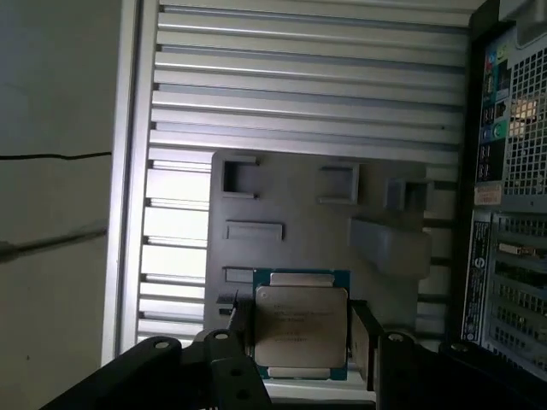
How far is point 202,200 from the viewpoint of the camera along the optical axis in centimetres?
35.0

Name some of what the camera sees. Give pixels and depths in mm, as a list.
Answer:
- slatted table (299,102): 346 mm
- chip (301,325): 156 mm
- grey fixture plate (291,206): 343 mm

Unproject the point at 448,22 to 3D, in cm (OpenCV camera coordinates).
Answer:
(17.7, -19.0, 34.1)

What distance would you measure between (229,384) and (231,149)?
28.3 cm

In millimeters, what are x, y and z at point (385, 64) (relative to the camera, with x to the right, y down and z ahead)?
(114, -148, 344)

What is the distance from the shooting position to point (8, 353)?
3.936 ft

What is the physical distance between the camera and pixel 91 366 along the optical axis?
119.7 centimetres

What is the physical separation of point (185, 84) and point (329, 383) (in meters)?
0.350

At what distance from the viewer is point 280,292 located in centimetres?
15.6

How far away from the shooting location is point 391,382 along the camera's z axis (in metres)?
0.087

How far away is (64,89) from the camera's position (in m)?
1.172

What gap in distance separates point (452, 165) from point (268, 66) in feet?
0.705

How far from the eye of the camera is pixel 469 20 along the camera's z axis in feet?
1.081

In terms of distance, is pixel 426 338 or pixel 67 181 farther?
pixel 67 181

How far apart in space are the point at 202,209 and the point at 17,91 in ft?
4.062

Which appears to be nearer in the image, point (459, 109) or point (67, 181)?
point (459, 109)

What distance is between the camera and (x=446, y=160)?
1.135 ft
